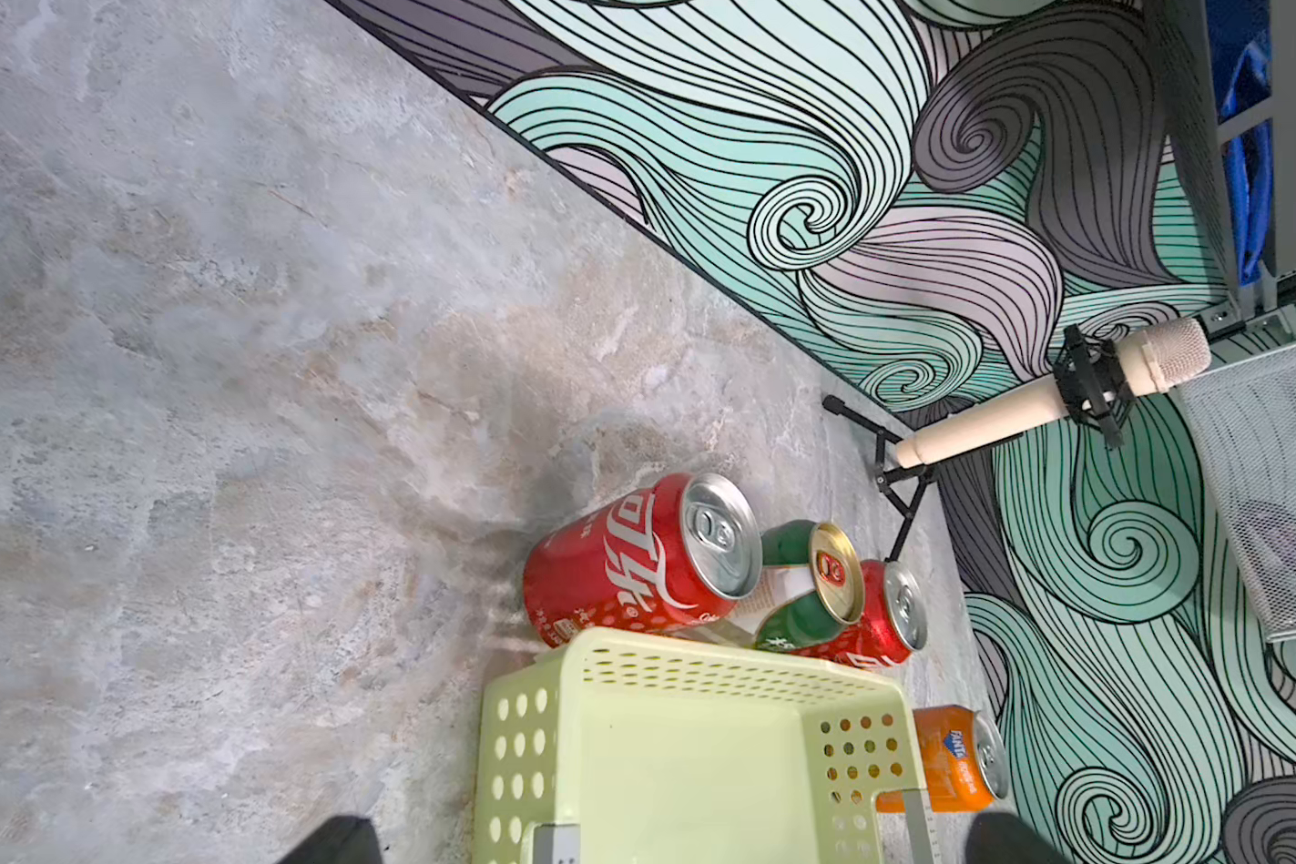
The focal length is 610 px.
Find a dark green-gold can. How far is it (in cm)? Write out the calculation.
Pixel: (806, 603)
Edge pixels: (773, 650), (836, 526)
Apparent span = √((836 - 773)² + (650 - 526)²) = 139 px
Actual span ≈ 7.4 cm
Depth = focal length · actual span / apparent span = 610 · 7.4 / 139 = 32.5 cm
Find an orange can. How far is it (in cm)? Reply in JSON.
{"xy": [964, 757], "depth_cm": 40.1}
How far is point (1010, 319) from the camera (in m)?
0.73
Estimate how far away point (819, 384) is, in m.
0.67
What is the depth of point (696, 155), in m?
0.50
